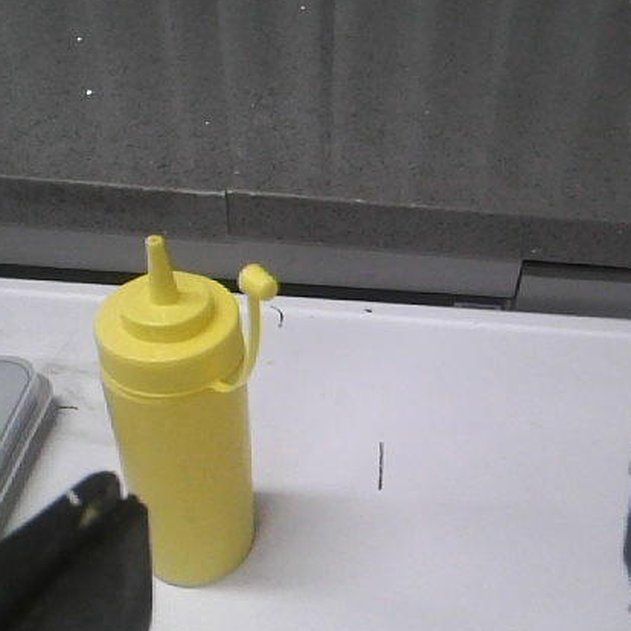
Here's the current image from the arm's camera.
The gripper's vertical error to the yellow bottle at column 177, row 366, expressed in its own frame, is 5.4 cm down.
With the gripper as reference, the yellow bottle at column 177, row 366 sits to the left.
